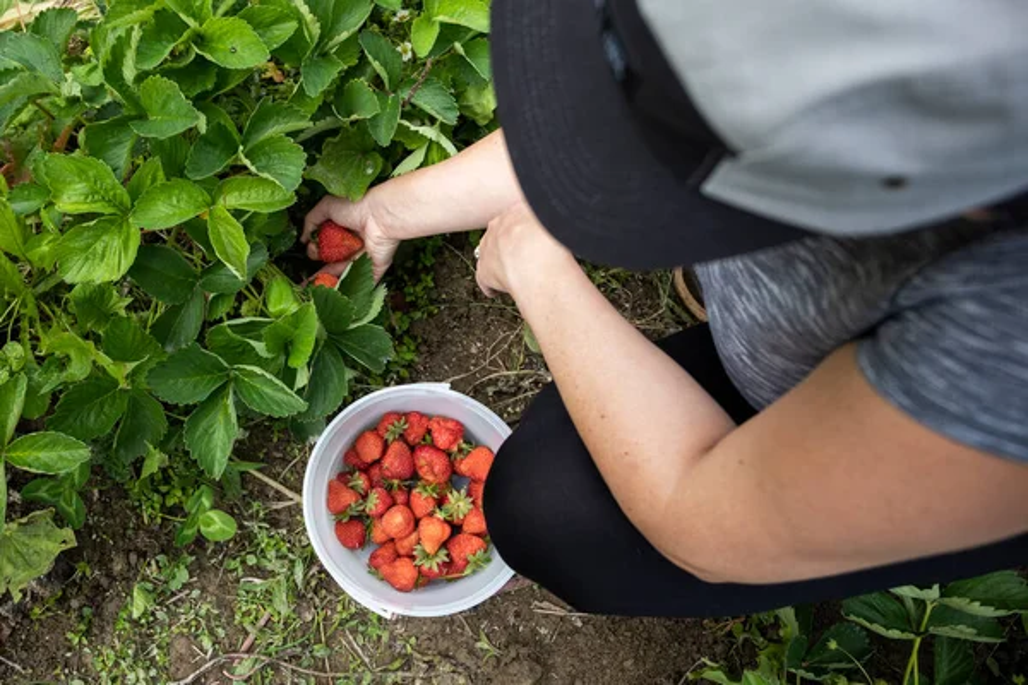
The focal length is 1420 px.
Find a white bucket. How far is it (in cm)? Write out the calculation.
Location: (358, 560)
Edge pixels: (394, 387), (400, 613)
Span in pixels = sqrt((400 - 394)^2 + (613 - 387)^2) = 226 px
Actual span: about 22.1 cm
Depth = focal length * actual span / span in pixels = 1420 * 22.1 / 226 = 138.9 cm
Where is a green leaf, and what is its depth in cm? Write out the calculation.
Location: (84, 185)
Edge pixels: (41, 165), (129, 206)
Span in pixels = sqrt((129 - 41)^2 + (206 - 165)^2) = 97 px
Actual span: about 7.9 cm
Depth = focal length * actual span / span in pixels = 1420 * 7.9 / 97 = 115.6 cm
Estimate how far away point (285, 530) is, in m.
1.45
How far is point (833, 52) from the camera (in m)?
0.72
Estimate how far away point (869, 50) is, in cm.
71.7
